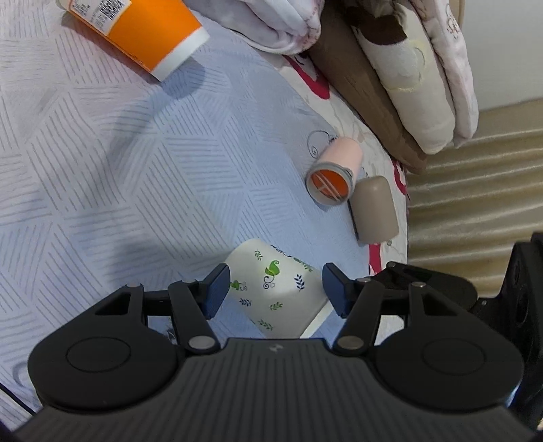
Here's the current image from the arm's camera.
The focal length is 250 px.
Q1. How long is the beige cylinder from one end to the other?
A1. 0.108 m.

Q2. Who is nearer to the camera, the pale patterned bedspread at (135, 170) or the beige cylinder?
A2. The pale patterned bedspread.

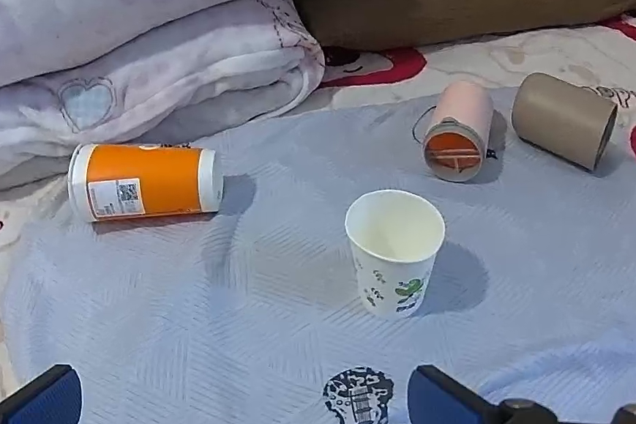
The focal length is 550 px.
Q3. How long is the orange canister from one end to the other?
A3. 0.143 m.

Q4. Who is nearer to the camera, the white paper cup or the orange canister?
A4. The white paper cup.

